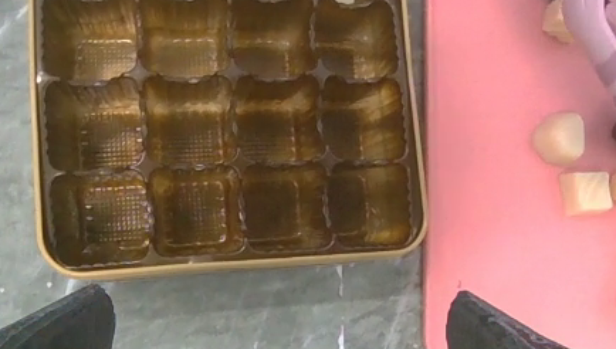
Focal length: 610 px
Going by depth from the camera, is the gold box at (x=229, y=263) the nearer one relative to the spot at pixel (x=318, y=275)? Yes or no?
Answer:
yes
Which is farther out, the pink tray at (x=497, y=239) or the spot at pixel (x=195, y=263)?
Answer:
pink tray at (x=497, y=239)
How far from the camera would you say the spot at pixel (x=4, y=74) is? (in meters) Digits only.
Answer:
0.327
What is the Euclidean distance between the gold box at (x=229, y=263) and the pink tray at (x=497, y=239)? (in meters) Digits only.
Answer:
0.174
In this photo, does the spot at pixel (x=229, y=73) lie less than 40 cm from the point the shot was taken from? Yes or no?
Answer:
yes
